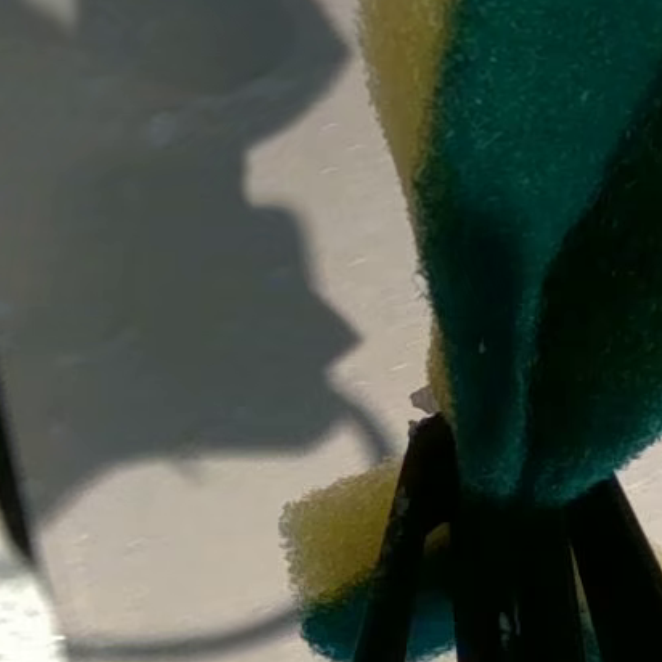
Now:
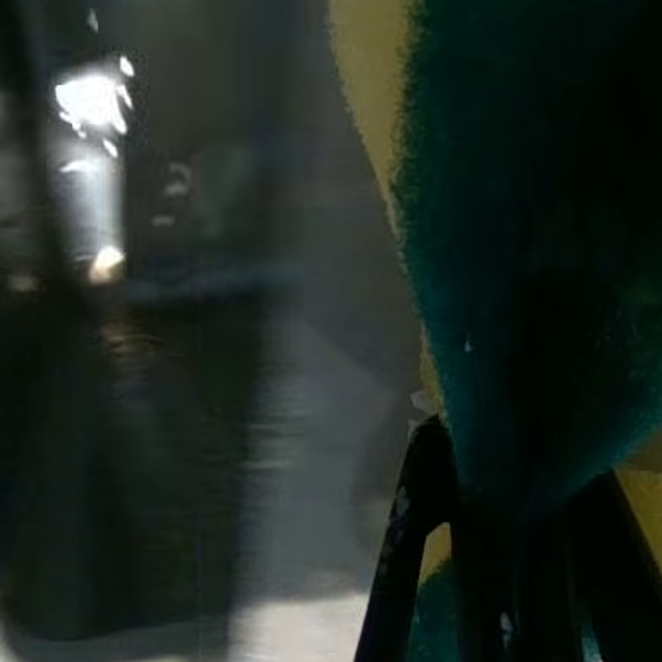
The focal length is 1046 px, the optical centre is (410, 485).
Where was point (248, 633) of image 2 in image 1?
[157, 519]
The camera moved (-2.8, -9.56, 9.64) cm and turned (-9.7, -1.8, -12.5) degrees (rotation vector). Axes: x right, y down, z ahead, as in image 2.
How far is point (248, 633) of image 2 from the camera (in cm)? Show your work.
Same point in image 1: (157, 519)
Lens distortion: small
With the camera's turn undone = (157, 519) rotated by (9.7, 1.8, 12.5) degrees = (206, 290)
Parallax in y = 290 − 633 = -343 px
Pixels from centre = 290 − 485 = -195 px
Depth = (focal length × move down − pixels from centre × move ahead) ÷ parallax = (1046 × (-9.56) − (-195) × 9.64) ÷ (-343) = (-9999.76 − (-1879.8)) ÷ (-343) = -8119.96 ÷ (-343) = 23.7 cm
